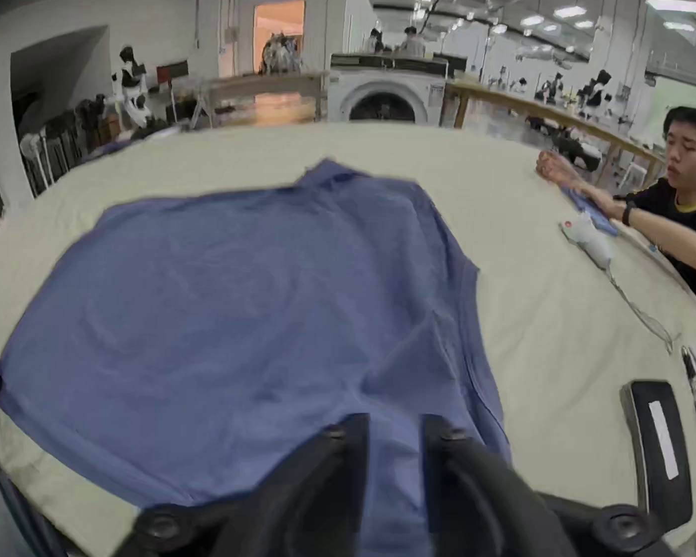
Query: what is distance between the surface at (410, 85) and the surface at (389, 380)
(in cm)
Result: 145.7
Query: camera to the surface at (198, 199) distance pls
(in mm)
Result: 443
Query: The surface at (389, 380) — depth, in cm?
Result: 20.9
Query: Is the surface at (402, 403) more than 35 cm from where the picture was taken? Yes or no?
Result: no
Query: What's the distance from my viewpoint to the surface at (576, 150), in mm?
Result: 2737
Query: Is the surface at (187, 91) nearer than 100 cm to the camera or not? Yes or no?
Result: no
